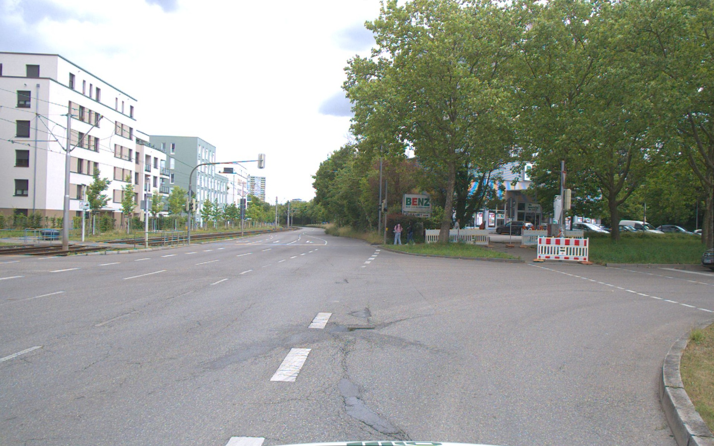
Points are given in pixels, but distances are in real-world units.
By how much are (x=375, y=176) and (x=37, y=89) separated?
1450 inches

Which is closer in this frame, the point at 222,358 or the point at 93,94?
the point at 222,358

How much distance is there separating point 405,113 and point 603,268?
15749 mm

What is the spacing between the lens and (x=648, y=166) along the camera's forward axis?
135 ft

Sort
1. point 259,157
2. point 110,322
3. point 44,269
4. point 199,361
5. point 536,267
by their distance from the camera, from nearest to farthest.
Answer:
point 199,361 < point 110,322 < point 44,269 < point 536,267 < point 259,157

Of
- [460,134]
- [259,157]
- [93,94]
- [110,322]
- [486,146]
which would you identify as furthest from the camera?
[93,94]

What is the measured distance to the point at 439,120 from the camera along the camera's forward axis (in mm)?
37217

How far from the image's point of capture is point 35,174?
6121cm

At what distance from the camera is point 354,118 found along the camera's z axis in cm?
3586

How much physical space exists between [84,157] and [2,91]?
11.0m

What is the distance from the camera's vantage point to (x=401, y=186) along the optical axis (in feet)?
170

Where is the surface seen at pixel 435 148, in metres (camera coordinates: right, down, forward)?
(4.47, -4.11, 36.77)

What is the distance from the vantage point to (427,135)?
41.2 meters

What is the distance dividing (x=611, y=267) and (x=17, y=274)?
21.1 m

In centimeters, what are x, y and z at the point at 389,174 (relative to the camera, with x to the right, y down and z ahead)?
(216, -347, 4826)

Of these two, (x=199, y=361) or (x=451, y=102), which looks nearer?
(x=199, y=361)

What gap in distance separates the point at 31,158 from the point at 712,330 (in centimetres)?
6582

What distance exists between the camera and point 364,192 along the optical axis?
50269mm

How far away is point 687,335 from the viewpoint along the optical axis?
7.85m

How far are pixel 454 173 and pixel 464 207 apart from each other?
740cm

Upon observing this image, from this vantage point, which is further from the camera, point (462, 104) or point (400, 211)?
point (400, 211)

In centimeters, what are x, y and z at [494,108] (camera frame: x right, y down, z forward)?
(645, -521, 2950)

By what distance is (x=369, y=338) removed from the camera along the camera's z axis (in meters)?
8.02
